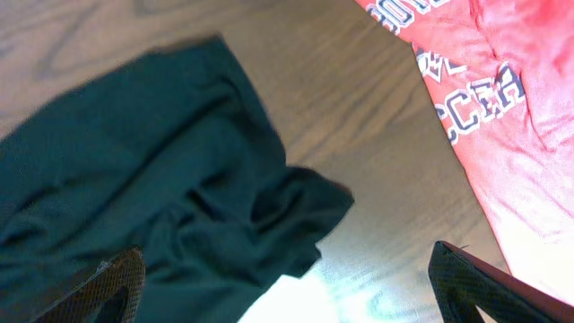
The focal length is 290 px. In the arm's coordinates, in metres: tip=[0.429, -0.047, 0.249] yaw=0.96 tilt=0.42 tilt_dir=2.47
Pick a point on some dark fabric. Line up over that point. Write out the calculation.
Dark fabric: pixel (142, 165)
Where the gripper would land: (279, 188)
Offset right in the picture ≈ -0.161 m
Offset up in the picture ≈ 0.026 m
Picture right, in the arm's axes = (cos(yaw), sin(yaw)) = (cos(0.96), sin(0.96)) = (0.574, 0.819)
Picture up, in the arm's axes = (-sin(yaw), cos(yaw)) = (-0.819, 0.574)
Move = offset right * picture right + offset up * picture up = -0.161 * (0.574, 0.819) + 0.026 * (-0.819, 0.574) = (-0.114, -0.117) m
New position = tip + move = (0.429, -0.047) + (-0.114, -0.117) = (0.315, -0.164) m
Length of the move = sqrt((-0.114)^2 + (-0.117)^2) = 0.163 m
Lined up before moving (within 0.02 m)? 0.163 >= 0.02, so no
